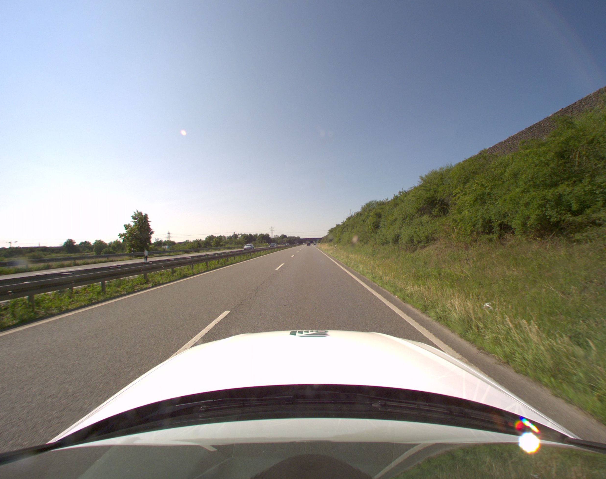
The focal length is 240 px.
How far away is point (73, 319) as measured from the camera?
16.3ft

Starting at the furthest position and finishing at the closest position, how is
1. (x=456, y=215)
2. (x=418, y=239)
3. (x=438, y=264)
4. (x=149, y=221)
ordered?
(x=149, y=221) → (x=418, y=239) → (x=456, y=215) → (x=438, y=264)

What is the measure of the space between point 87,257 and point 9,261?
6725 mm

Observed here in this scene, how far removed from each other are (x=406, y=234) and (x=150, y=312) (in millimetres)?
15043

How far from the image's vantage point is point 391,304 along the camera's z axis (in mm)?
5575

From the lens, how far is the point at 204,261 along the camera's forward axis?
1469 centimetres

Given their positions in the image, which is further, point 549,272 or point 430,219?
point 430,219

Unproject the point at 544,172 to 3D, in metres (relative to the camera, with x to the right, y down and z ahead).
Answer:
(7.26, -1.96, 7.03)

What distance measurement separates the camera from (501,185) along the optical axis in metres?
9.35

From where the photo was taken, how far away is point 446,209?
15678 millimetres

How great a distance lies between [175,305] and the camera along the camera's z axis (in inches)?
231

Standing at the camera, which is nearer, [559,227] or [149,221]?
[559,227]

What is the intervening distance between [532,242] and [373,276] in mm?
5252

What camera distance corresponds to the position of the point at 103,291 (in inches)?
311

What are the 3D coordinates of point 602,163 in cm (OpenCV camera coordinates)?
(801, -200, 625)

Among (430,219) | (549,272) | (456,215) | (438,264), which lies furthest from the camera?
(430,219)

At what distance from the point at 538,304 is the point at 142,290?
1107 centimetres

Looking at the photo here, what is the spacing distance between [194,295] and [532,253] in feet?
33.5

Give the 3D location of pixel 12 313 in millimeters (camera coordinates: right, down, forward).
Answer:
(-6809, 1716, 5627)

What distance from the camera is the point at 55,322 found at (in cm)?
485

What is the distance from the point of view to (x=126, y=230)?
33.7 m

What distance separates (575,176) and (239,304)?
403 inches
